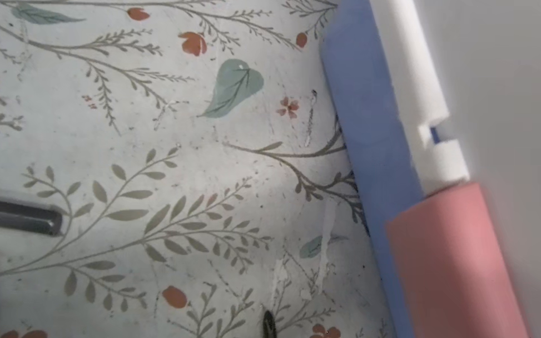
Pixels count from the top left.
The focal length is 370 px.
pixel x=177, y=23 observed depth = 0.189 m.
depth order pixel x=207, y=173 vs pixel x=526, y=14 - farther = Pixel x=207, y=173.
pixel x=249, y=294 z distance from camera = 0.158 m.
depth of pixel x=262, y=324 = 0.155 m.
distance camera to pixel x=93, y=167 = 0.163 m.
